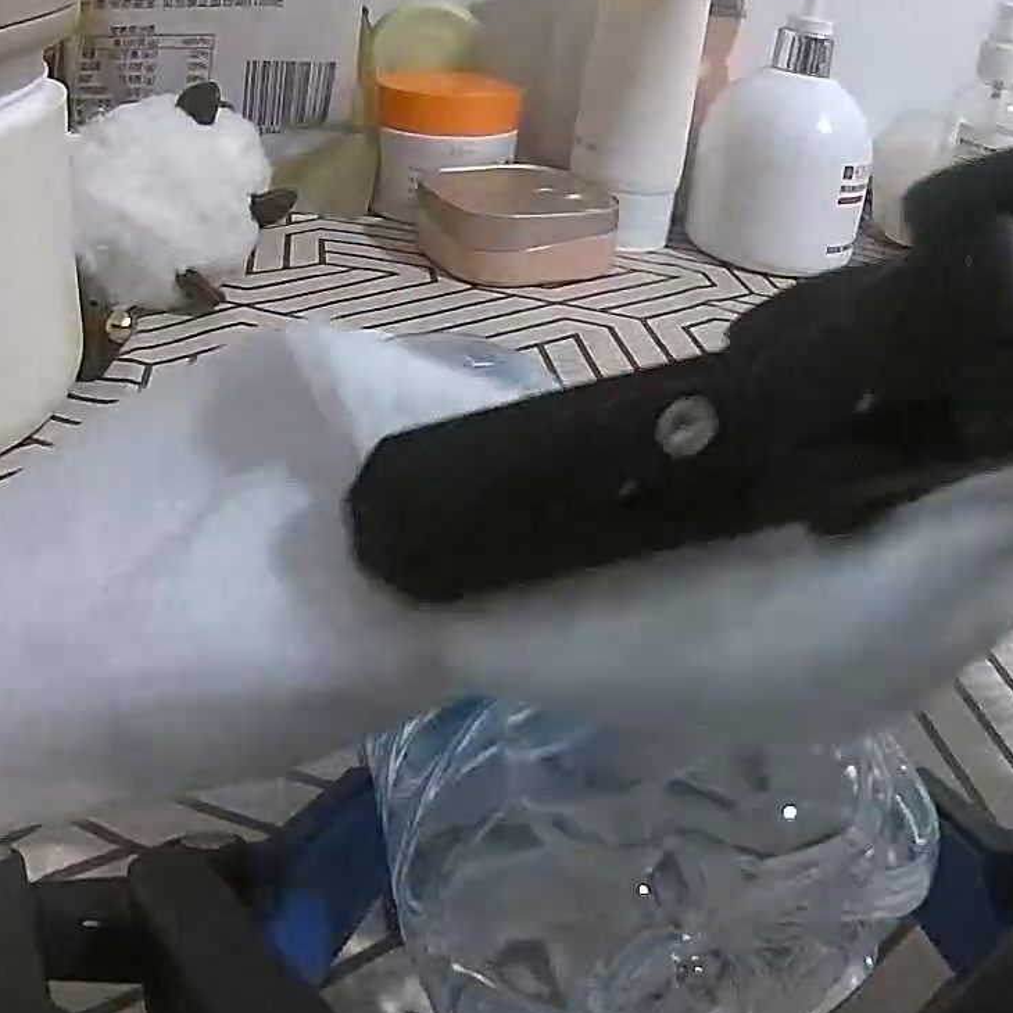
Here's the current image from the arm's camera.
Where in the image can you see the pink tin? Not visible? Then just say missing. -> (x=519, y=225)
Find a pump bottle and give the pixel. Not visible? Then just say missing. -> (x=780, y=163)
Is there a fluffy sheep toy in view? -> Yes.
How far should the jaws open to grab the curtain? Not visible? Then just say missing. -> missing
